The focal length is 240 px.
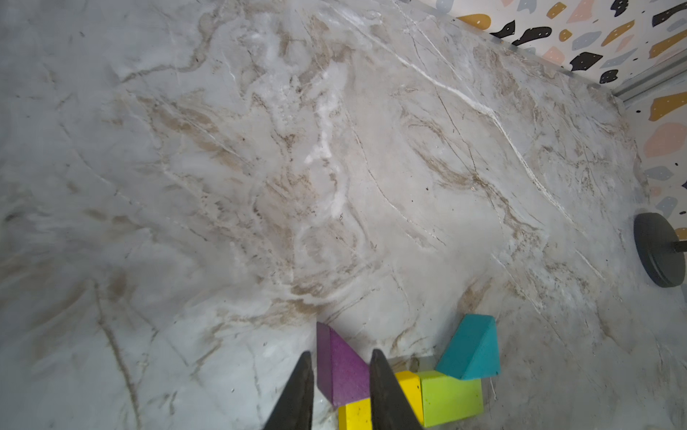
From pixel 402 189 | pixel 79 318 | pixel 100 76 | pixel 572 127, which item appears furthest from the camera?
pixel 572 127

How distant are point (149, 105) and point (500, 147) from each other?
1.155 feet

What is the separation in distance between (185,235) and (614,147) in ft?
2.135

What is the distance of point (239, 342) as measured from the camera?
0.496 feet

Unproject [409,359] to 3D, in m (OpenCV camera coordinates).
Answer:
(0.053, 0.109, 0.194)

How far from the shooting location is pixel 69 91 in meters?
0.148

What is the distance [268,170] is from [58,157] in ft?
0.378

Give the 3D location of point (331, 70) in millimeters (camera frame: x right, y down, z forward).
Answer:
(-12, -124, 231)

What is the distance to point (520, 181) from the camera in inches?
12.09

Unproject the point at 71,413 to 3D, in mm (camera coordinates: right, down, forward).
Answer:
(-135, 92, 116)

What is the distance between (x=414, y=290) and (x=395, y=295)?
0.068 feet

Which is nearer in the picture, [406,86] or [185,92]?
[185,92]

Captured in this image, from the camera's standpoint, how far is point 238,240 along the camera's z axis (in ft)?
0.542

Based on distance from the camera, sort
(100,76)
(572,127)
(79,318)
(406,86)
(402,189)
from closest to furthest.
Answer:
(79,318)
(100,76)
(402,189)
(406,86)
(572,127)

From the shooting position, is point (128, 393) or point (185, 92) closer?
point (128, 393)

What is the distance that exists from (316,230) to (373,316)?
77 millimetres

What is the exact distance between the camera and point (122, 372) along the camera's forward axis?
0.127 meters

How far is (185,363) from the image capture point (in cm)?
13.8

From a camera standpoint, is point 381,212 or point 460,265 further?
point 460,265

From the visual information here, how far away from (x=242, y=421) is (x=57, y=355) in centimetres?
10.0

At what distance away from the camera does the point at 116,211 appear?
0.143 m

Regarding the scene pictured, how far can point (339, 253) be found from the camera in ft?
0.629

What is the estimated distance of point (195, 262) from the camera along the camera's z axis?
0.152 m
